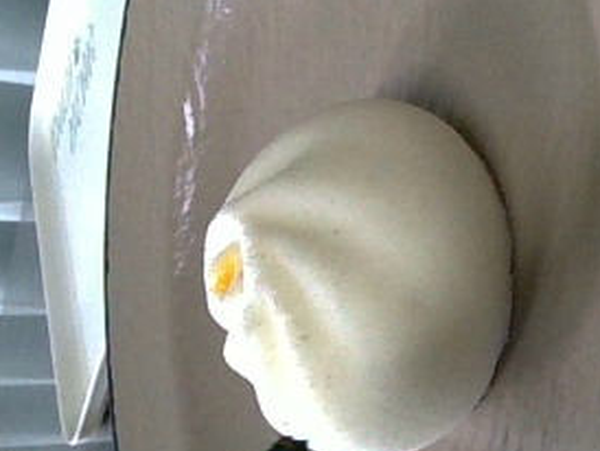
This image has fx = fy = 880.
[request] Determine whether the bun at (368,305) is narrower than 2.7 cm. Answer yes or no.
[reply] no
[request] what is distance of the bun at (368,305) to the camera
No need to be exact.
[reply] 0.12 m
